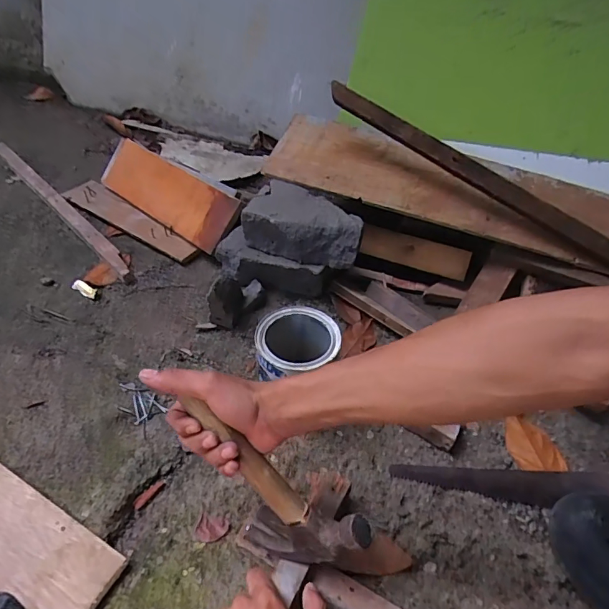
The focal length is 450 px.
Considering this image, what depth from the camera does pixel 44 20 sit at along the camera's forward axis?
1136 millimetres

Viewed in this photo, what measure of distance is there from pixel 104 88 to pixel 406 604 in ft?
4.128

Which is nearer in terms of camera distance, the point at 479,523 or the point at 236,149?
the point at 479,523

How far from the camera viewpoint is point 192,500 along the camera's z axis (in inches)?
21.62

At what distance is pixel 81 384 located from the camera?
65.1 cm

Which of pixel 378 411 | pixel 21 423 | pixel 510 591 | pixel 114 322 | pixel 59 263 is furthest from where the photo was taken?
pixel 59 263

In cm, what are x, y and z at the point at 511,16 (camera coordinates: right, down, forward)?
(39.6, -55.1, 86.1)

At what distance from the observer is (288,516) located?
0.431m

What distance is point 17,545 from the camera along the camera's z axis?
0.482 metres

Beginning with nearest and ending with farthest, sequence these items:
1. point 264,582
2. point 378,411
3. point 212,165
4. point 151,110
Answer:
point 378,411, point 264,582, point 212,165, point 151,110

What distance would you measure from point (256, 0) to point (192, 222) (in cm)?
51.7

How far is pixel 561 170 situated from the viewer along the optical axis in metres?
0.843

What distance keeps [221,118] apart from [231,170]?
0.179m

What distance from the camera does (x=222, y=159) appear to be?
107.3 centimetres

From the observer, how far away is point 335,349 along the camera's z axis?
57.3cm

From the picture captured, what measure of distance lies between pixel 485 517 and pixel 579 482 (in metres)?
0.140

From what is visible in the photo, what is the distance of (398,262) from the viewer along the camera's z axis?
32.80 inches

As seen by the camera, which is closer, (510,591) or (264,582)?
(264,582)

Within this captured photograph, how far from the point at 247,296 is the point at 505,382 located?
0.528 metres

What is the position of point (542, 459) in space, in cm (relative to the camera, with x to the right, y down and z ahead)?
(32.7, 21.3, 62.0)

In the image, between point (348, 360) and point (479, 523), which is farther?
point (479, 523)

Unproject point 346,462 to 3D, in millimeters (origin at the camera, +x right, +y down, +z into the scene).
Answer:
(56, 210, 599)

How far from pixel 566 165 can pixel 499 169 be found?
127 mm
